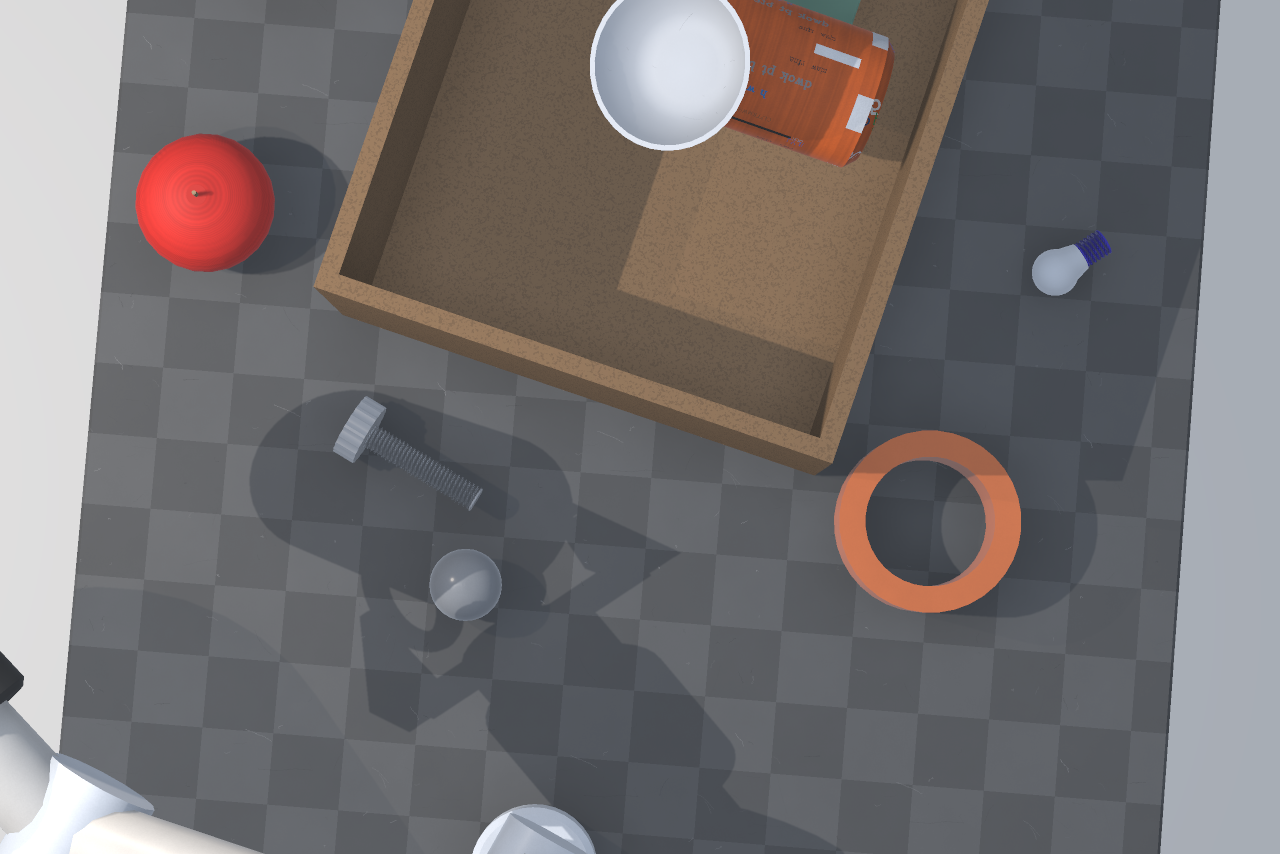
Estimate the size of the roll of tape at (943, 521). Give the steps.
Physical span ~ 10.9 cm
Edge pixels: (834, 521), (1020, 521)
Apparent span = 1020 - 834 = 186 px
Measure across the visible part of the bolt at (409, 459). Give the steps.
Physical span ~ 8.9 cm
Edge pixels: (347, 422), (476, 499)
Apparent span = sqrt((476 - 347)**2 + (499 - 422)**2) = 150 px
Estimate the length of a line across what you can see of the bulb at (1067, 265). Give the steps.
Physical span ~ 5.1 cm
Edge pixels: (1034, 282), (1109, 245)
Apparent span = sqrt((1109 - 1034)**2 + (282 - 245)**2) = 84 px
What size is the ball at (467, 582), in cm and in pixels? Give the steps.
Physical span ~ 4.2 cm
Edge pixels: (440, 610), (490, 560)
Apparent span = sqrt((490 - 440)**2 + (610 - 560)**2) = 71 px
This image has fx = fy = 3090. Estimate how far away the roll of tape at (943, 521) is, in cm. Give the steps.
Depth = focal length * physical span / apparent span = 3090 * 10.9 / 186 = 181.1 cm
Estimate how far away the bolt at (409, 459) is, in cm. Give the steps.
Depth = focal length * physical span / apparent span = 3090 * 8.9 / 150 = 183.3 cm
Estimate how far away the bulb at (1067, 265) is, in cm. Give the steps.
Depth = focal length * physical span / apparent span = 3090 * 5.1 / 84 = 187.6 cm
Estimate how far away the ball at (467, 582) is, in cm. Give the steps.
Depth = focal length * physical span / apparent span = 3090 * 4.2 / 71 = 182.8 cm
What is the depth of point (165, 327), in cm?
185.9
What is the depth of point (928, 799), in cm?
184.4
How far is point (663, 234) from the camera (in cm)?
185.9
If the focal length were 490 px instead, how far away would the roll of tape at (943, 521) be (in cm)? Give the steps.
Depth = focal length * physical span / apparent span = 490 * 10.9 / 186 = 28.7 cm
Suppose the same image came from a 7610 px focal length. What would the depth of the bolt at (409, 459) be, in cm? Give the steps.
Depth = focal length * physical span / apparent span = 7610 * 8.9 / 150 = 451.5 cm
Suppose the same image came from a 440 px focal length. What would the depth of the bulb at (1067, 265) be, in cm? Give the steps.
Depth = focal length * physical span / apparent span = 440 * 5.1 / 84 = 26.7 cm
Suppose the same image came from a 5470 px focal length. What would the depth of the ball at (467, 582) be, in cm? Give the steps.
Depth = focal length * physical span / apparent span = 5470 * 4.2 / 71 = 323.6 cm
